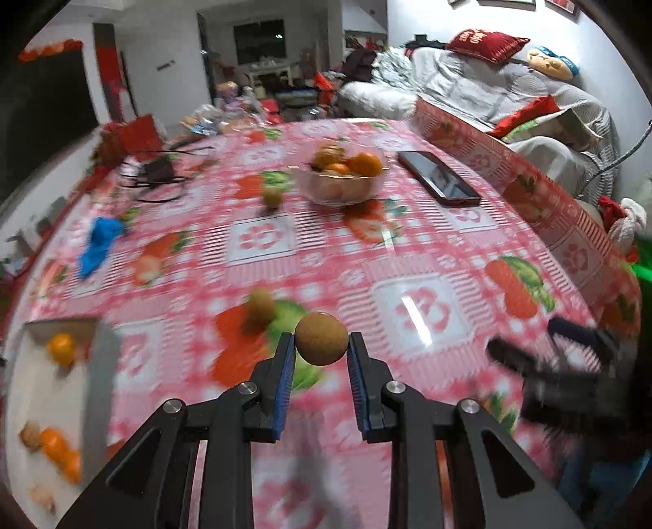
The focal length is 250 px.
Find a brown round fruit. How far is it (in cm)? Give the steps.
Location: (320, 335)
Edges: (295, 338), (348, 338)
Apparent size = 348 - 295 = 53 px
True size: about 2.4 cm
Distance from the camera = focal length * true size / apparent size = 250 * 2.4 / 53 = 11.3 cm
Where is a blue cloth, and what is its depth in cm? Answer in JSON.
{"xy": [116, 228], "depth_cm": 28.6}
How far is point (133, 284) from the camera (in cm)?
22.3
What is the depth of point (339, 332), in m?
0.111
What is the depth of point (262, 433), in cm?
6.0
